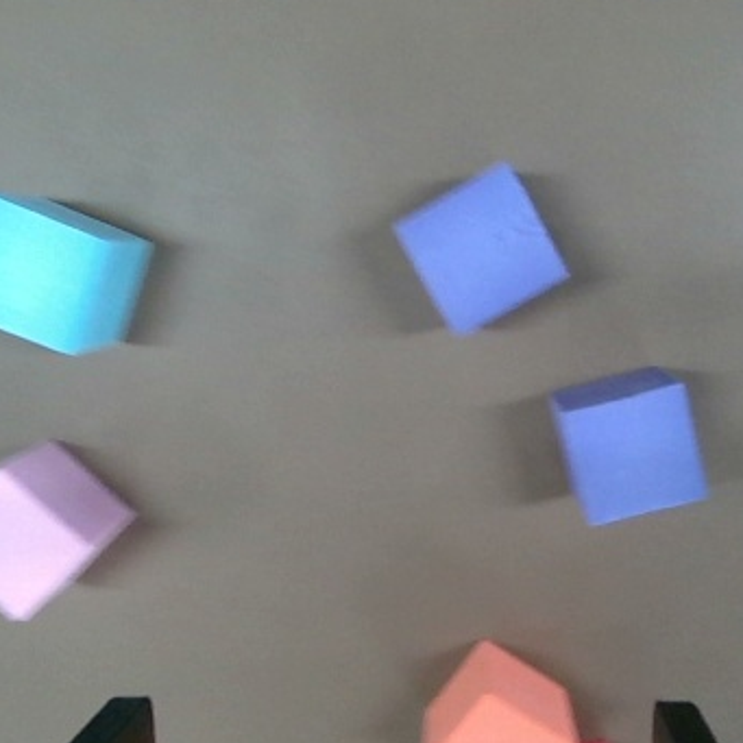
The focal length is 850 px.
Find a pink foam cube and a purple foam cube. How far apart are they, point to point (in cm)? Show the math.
Pink foam cube: pixel (35, 519), depth: about 42.5 cm
Purple foam cube: pixel (480, 247), depth: about 39.3 cm
Gap in the image plane: about 25.9 cm
Depth gap = 42.5 - 39.3 = 3.2 cm
Distance = sqrt(gap in the image plane^2 + depth gap^2) = sqrt(25.9^2 + 3.2^2) = 26.1 cm
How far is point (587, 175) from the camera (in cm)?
44.4
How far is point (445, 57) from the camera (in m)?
0.43
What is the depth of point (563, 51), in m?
0.43
